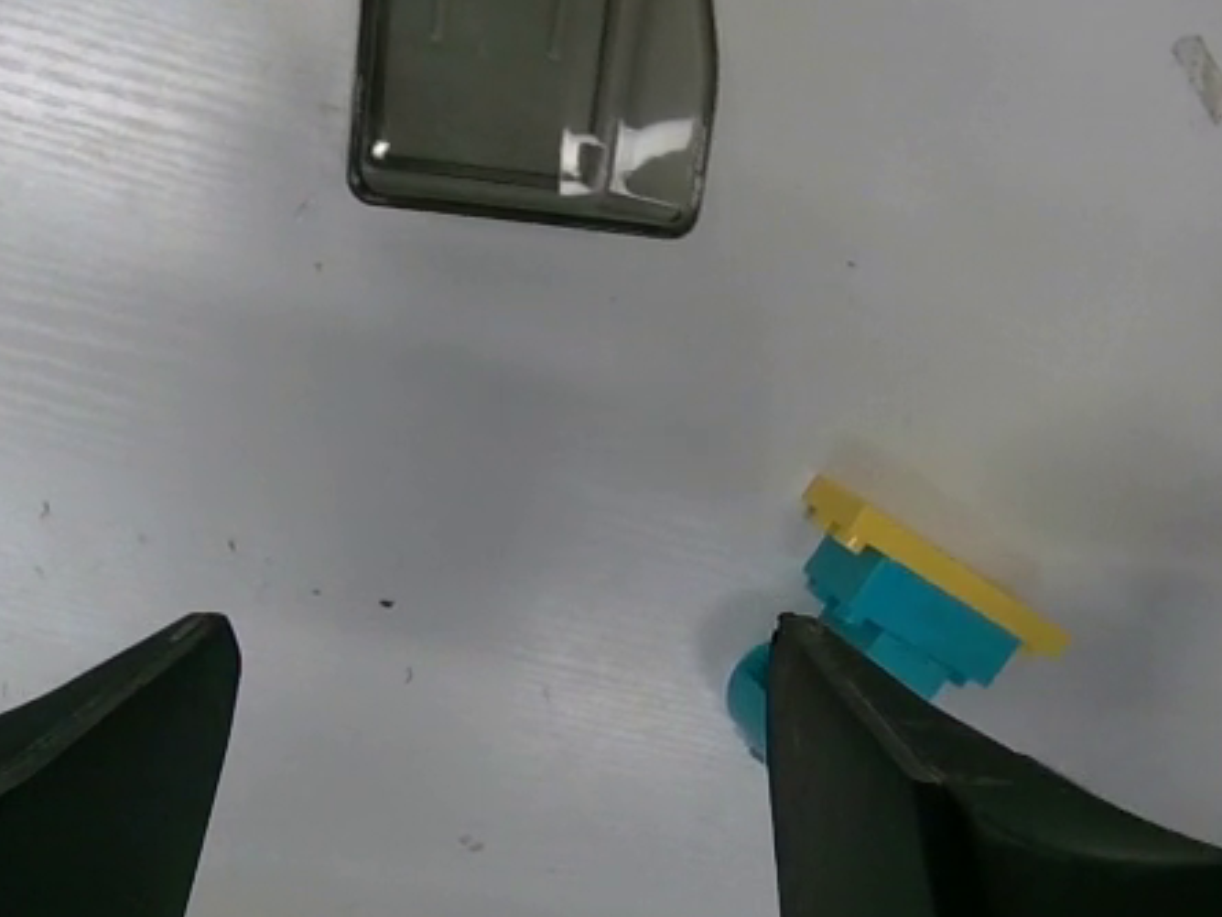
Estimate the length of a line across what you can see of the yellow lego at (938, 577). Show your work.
True size ≈ 9.8 cm
Edge pixels: (806, 491), (1055, 653)
Size in the image = √((1055 - 806)² + (653 - 491)²) = 297 px
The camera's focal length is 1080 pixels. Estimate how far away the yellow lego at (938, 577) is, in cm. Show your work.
Depth = focal length × true size / size in the image = 1080 × 9.8 / 297 = 35.6 cm
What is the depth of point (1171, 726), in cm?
41.2
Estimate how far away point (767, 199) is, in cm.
31.4
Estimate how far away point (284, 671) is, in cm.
33.1
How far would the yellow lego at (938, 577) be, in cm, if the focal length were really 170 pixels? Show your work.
Depth = focal length × true size / size in the image = 170 × 9.8 / 297 = 5.6 cm
